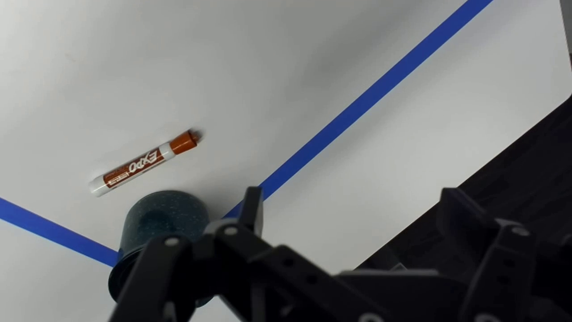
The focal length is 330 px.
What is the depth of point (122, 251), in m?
0.301
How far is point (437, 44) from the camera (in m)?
0.389
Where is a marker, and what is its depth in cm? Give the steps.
Position in the image: (128, 171)
Edges: (91, 190), (198, 135)
Span in the image = √((198 − 91)² + (190 − 135)²) = 120 px
True span ≈ 12.6 cm
Distance = focal length × true span / span in the image = 330 × 12.6 / 120 = 34.6 cm
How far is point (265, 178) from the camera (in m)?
0.413
